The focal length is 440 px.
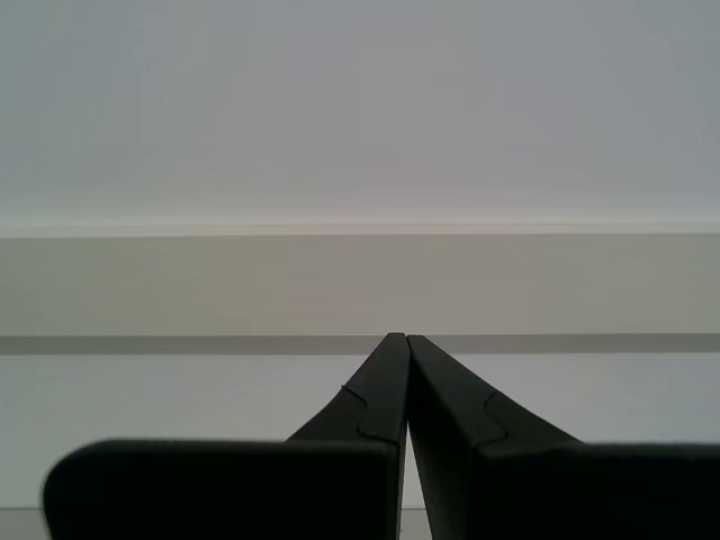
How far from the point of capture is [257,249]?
0.357m

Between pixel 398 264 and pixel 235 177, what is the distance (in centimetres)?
15.0

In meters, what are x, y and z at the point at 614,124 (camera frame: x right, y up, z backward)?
(0.199, 0.111, -0.341)

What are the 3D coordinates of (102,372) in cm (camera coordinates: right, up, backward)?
(-23.5, -9.7, -40.1)

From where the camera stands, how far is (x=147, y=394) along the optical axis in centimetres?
40.4

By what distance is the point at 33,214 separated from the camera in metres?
0.247

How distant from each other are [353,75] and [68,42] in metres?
0.185

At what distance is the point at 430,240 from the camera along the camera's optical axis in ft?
1.164

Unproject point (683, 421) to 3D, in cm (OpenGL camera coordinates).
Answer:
(29.1, -13.9, -39.4)

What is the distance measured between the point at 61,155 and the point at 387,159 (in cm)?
22.0

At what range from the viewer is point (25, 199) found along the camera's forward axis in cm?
24.5

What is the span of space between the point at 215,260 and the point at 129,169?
10.2 cm

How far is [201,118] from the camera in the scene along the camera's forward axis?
1.133 ft

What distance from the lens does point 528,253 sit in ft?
1.152

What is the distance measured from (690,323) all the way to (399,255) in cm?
24.5

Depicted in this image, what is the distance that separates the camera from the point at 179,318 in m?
0.370

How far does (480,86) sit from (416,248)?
133 mm

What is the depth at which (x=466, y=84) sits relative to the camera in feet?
1.102
